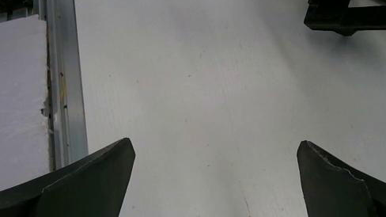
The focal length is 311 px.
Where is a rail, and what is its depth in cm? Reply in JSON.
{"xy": [58, 46], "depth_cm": 43.2}
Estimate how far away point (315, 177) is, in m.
0.124
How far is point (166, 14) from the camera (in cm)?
43.7
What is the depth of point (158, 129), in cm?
36.1
